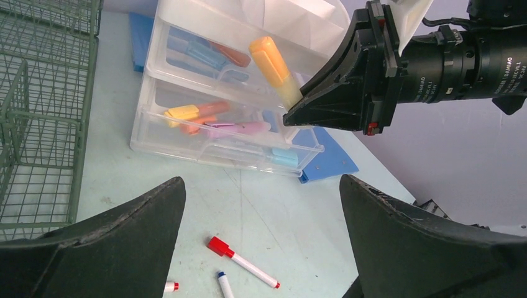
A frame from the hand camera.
Q1. Cropping slivers off the image's upper edge, which object is lost sooner, the yellow highlighter at (266, 55) or the purple highlighter at (249, 128)?
A. the purple highlighter B. the yellow highlighter
A1. B

Q2. If the yellow highlighter at (266, 55) were put where the purple highlighter at (249, 128) is and the purple highlighter at (249, 128) where the yellow highlighter at (266, 55) is, would the purple highlighter at (249, 128) be moving toward the camera?
A. yes B. no
A2. A

